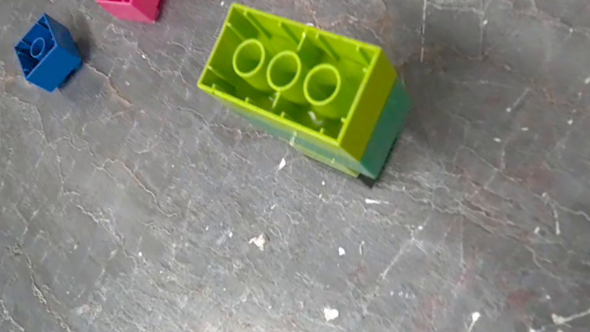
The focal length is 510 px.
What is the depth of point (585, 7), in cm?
21.7
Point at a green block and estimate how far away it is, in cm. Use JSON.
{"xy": [308, 82], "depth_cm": 17.0}
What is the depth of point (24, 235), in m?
0.33
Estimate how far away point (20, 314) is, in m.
0.32
